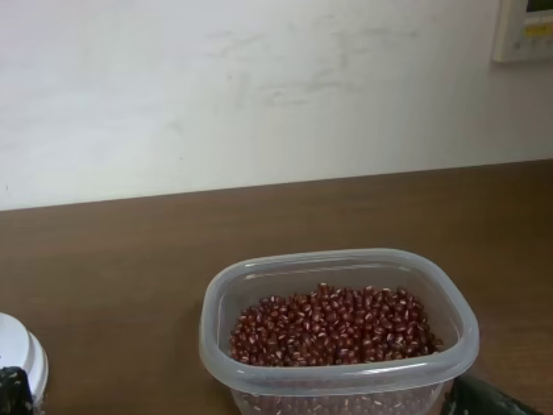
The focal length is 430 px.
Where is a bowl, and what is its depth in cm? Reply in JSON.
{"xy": [373, 395], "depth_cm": 24.1}
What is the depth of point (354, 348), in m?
0.28
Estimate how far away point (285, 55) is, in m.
0.54
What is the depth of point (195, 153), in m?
0.60
